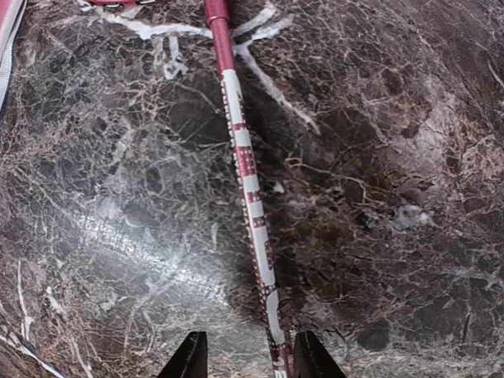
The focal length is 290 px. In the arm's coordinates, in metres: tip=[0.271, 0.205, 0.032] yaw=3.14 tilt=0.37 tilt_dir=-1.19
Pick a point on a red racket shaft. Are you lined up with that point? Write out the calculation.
Red racket shaft: at (217, 12)
Going straight down, the gripper lands at: (258, 315)
Gap right in the image ≈ -0.013 m
Gap up in the image ≈ 0.123 m
Image right, in the arm's axes = (cos(yaw), sin(yaw)) = (cos(3.14), sin(3.14)) = (-1.000, 0.002)
Image up, in the arm's axes = (-sin(yaw), cos(yaw)) = (-0.002, -1.000)
Move = gap right × image right + gap up × image up = -0.013 × (-1.000, 0.002) + 0.123 × (-0.002, -1.000) = (0.013, -0.123) m
Target = tip + move = (0.271, 0.205) + (0.013, -0.123) = (0.284, 0.082) m
Length of the move = √(0.013² + (-0.123)²) = 0.124 m
Lined up (within 0.02 m)? 0.124 ≥ 0.02, so no
